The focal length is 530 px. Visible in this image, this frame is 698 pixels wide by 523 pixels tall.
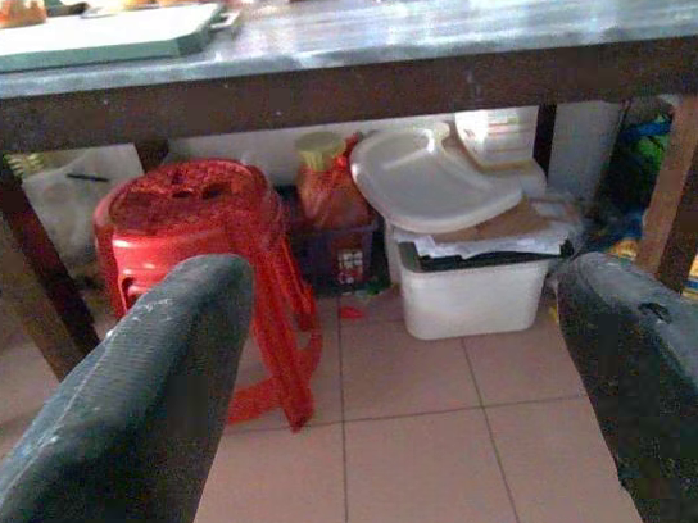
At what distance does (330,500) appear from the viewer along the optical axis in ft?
2.986

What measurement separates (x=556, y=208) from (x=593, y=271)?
1.108m

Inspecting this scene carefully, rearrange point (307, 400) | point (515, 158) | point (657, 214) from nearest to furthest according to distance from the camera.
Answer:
1. point (657, 214)
2. point (307, 400)
3. point (515, 158)

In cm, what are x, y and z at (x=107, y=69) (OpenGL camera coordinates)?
(-27.1, 21.6, -59.8)

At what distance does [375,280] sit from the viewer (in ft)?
4.404

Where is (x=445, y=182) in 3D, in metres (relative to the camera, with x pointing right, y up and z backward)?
(0.221, 0.180, -1.173)

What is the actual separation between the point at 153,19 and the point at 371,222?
65.1 cm

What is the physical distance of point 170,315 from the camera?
73 mm

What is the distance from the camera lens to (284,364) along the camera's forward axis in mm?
936

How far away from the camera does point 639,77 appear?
0.639 m

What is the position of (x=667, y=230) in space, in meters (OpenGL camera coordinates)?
(0.495, 0.049, -0.782)

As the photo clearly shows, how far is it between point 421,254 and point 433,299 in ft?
0.355

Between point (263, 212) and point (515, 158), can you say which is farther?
point (515, 158)

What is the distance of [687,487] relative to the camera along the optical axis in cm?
6.2

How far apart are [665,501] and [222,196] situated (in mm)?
844

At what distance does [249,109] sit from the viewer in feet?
2.077

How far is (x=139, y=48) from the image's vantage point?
0.612 meters

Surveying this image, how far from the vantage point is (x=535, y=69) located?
0.622m

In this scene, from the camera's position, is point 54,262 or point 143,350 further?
point 54,262

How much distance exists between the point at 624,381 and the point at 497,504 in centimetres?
91.3

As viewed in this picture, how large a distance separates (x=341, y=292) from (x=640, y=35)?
901 mm

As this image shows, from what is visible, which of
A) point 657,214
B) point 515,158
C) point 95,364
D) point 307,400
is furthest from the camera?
point 515,158

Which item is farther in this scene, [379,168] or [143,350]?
[379,168]
